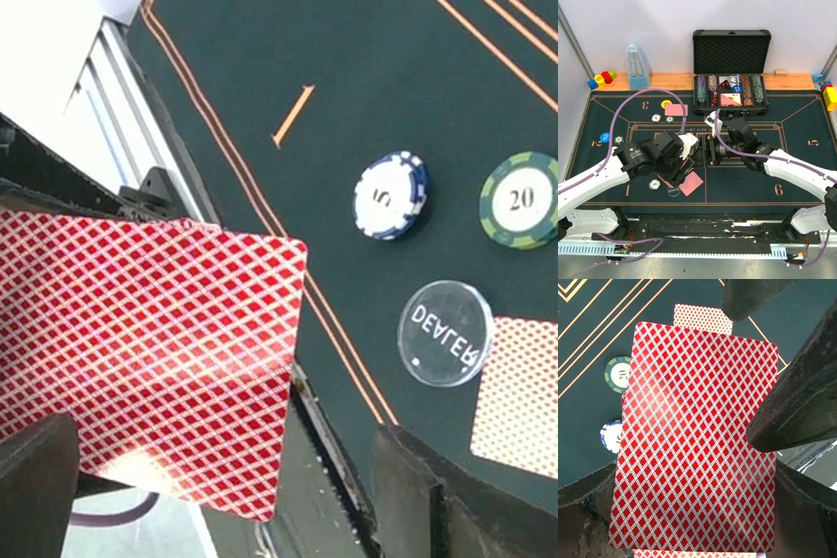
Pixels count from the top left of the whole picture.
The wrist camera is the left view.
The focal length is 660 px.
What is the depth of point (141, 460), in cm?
15.6
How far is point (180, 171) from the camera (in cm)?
51.0
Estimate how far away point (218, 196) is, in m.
0.467
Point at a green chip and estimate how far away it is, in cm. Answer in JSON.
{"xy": [526, 199], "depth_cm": 27.7}
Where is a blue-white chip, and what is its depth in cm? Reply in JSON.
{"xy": [391, 196], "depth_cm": 32.7}
